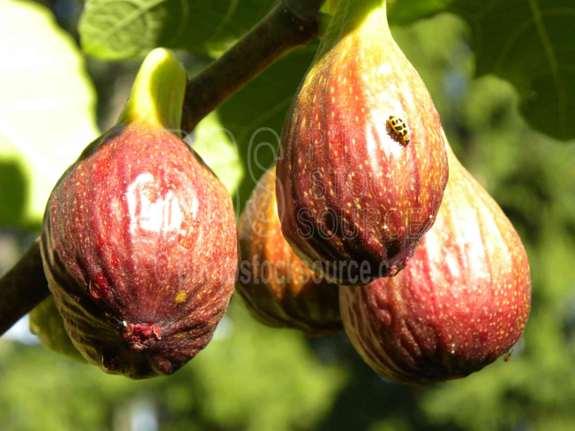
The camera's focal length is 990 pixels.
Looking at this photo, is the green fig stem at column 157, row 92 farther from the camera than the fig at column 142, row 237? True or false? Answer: True.
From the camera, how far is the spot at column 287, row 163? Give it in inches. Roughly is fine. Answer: The depth is 8in.
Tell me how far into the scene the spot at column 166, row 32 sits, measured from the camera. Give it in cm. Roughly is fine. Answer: It's roughly 30cm from the lens.
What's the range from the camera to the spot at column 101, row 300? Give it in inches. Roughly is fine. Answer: 8in or so.
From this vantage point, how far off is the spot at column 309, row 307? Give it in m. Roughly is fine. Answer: I'd say 0.27m.
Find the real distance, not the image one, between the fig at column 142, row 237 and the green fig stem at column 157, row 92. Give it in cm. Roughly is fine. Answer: My estimate is 5cm.
